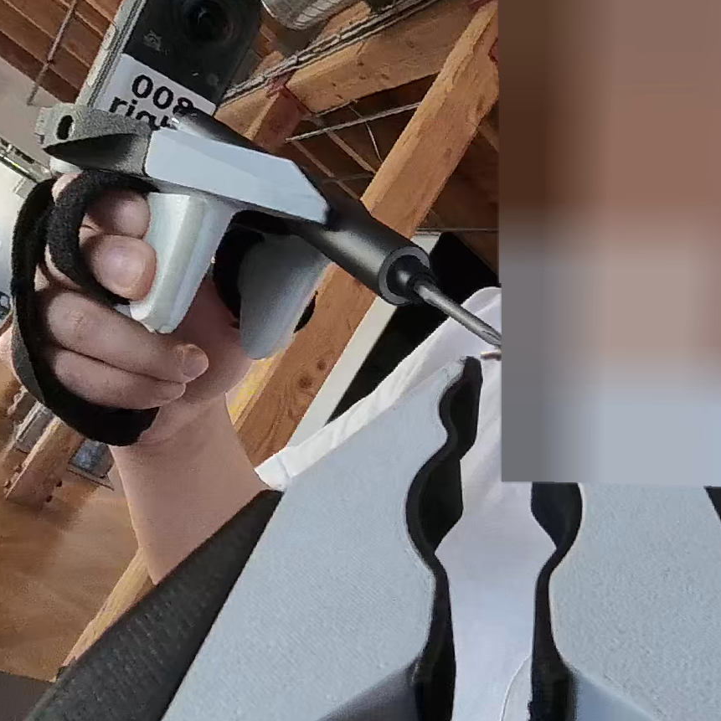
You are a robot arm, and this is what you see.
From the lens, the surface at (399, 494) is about 0.094 meters away.
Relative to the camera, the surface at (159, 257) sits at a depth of 0.227 meters.
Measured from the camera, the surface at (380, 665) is 0.069 meters away.
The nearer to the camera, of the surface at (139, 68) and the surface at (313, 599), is the surface at (313, 599).
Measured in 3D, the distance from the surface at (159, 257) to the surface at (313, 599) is 0.167 meters.
